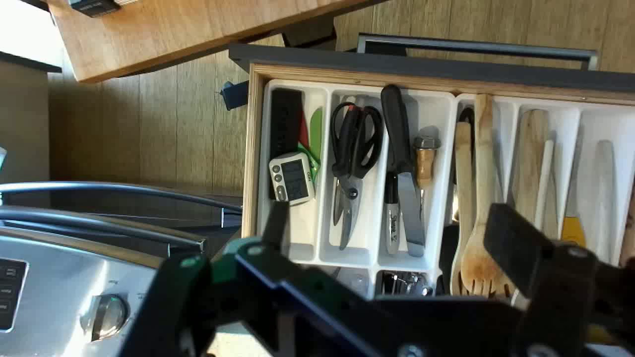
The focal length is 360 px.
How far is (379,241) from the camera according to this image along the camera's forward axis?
0.594 meters

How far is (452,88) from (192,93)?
1.100 metres

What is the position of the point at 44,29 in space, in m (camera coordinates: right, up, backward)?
(-1.057, 0.578, -1.395)

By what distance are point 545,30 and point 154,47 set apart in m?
1.293

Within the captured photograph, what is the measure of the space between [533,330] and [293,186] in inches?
20.20

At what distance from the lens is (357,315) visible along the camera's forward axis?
0.082m

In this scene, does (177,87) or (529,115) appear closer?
(529,115)

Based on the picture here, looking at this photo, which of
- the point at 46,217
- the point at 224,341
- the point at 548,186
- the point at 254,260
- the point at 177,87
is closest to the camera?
the point at 254,260

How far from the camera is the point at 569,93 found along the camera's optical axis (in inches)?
20.93

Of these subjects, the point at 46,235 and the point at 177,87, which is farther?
the point at 177,87

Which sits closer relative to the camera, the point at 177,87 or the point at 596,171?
the point at 596,171

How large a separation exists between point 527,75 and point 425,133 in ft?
0.516

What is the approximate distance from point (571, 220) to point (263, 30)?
22.42 inches

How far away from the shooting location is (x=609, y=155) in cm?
57.4

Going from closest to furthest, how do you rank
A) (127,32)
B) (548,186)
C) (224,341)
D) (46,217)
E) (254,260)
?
(254,260) → (224,341) → (127,32) → (548,186) → (46,217)

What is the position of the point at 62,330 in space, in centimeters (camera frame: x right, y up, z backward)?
(-32.9, -19.3, -46.6)

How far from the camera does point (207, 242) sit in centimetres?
62.9

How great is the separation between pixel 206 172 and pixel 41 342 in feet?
3.254

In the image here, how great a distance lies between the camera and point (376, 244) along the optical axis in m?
0.595

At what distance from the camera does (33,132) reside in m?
1.334

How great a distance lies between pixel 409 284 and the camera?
587 mm

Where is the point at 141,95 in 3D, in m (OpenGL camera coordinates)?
(-0.684, 0.324, -1.392)

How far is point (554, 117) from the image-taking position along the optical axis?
0.571m
